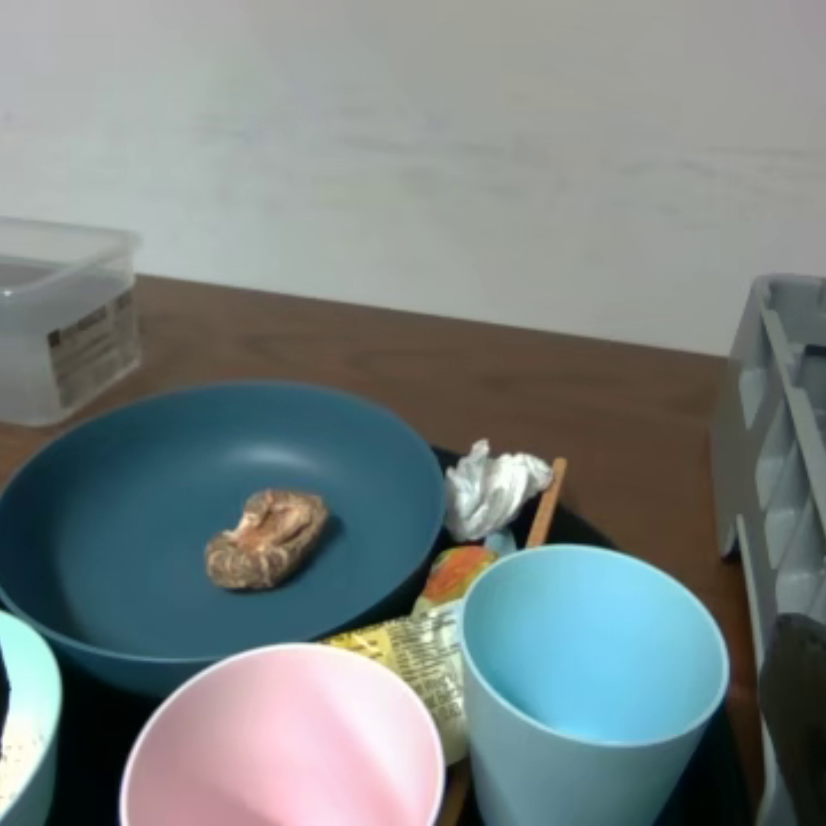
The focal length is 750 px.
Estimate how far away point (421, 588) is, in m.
0.29
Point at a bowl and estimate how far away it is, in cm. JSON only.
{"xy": [111, 508], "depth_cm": 38.2}
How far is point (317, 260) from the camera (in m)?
0.67
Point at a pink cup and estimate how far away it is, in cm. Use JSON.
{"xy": [290, 742], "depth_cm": 21.4}
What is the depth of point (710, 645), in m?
0.21
